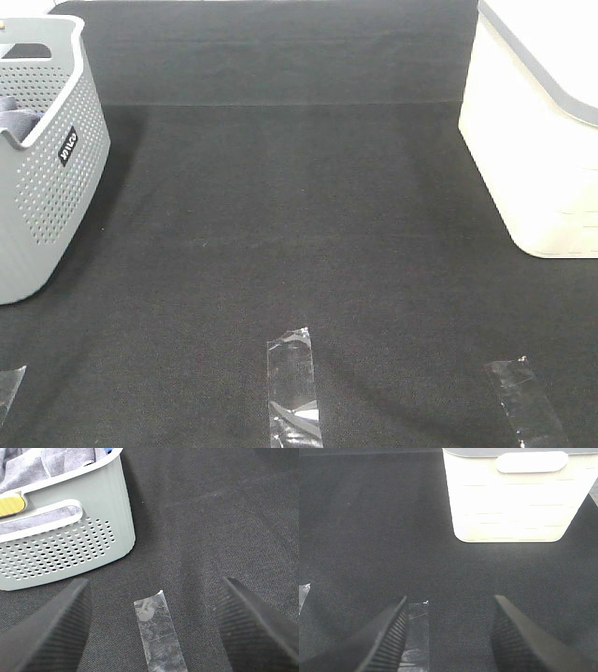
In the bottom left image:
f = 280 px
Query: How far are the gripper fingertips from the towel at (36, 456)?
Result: 438 mm
